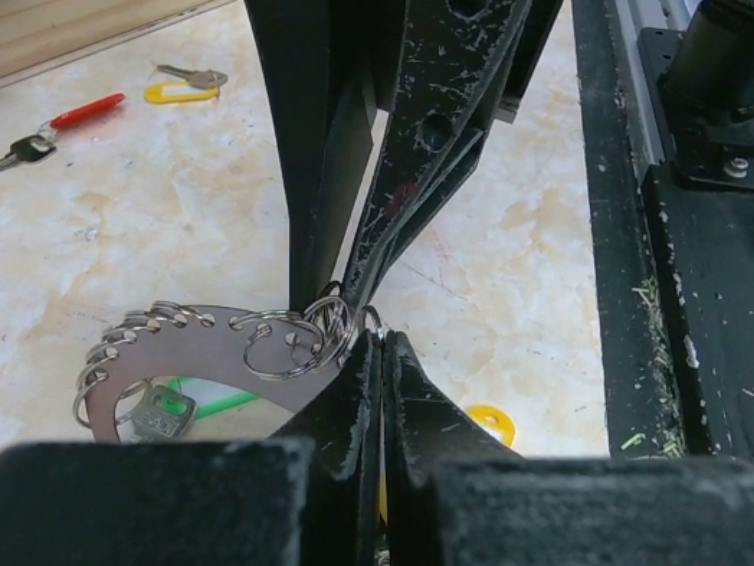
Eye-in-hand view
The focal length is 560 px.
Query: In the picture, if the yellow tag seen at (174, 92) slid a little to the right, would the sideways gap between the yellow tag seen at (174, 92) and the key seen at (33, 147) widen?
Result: yes
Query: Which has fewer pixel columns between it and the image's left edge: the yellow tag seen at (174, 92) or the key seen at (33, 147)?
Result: the key
